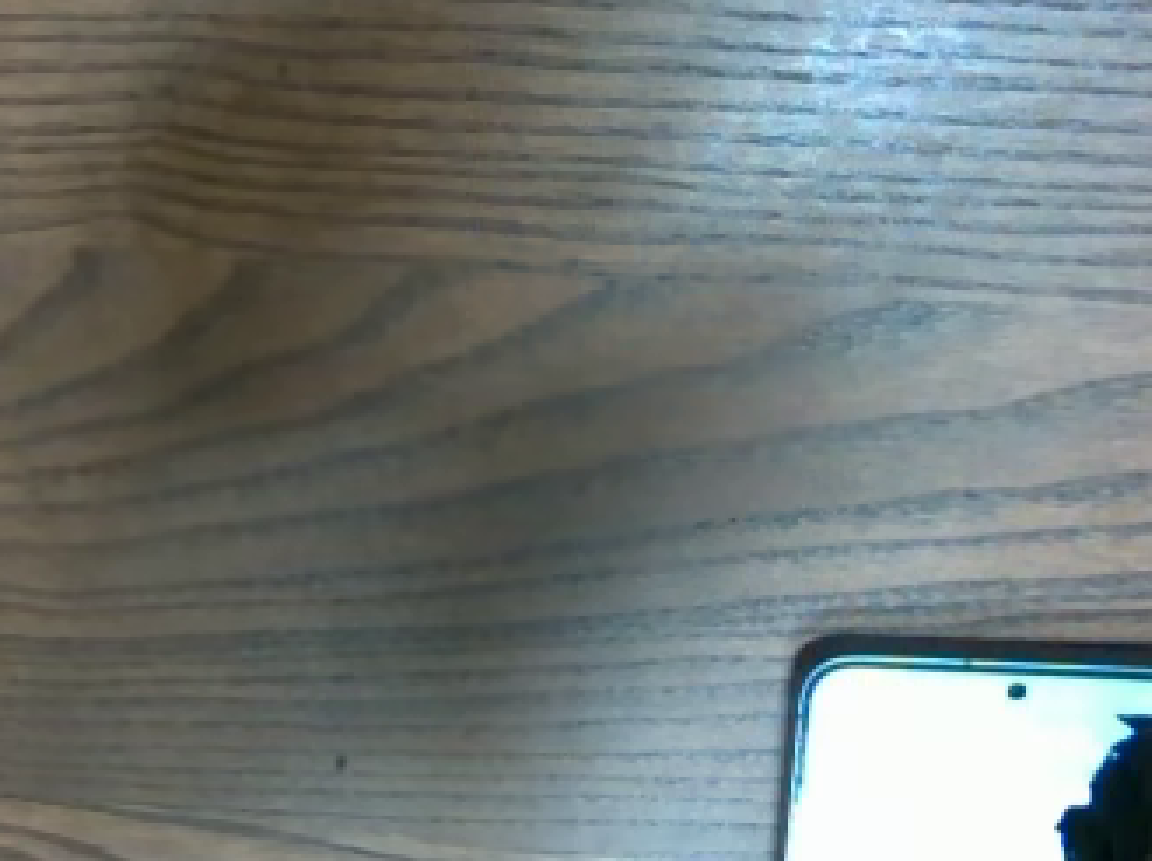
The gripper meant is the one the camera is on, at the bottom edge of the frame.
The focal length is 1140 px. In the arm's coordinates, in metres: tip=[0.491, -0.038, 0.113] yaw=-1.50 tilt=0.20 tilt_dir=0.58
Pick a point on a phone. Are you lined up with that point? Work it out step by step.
Phone: at (961, 733)
Going straight down, the gripper lands at: (529, 430)
Gap right in the image ≈ 0.082 m
Gap up in the image ≈ -0.055 m
Image right, in the arm's axes = (cos(yaw), sin(yaw)) = (cos(-1.50), sin(-1.50)) = (0.071, -0.997)
Image up, in the arm's axes = (-sin(yaw), cos(yaw)) = (0.997, 0.071)
Move = gap right · image right + gap up · image up = 0.082 · (0.071, -0.997) + (-0.055) · (0.997, 0.071) = (-0.049, -0.086) m
Target = tip + move = (0.491, -0.038) + (-0.049, -0.086) = (0.442, -0.124) m
Distance to move = √((-0.049)² + (-0.086)²) = 0.099 m
Lined up (within 0.02 m)? 0.099 ≥ 0.02, so no
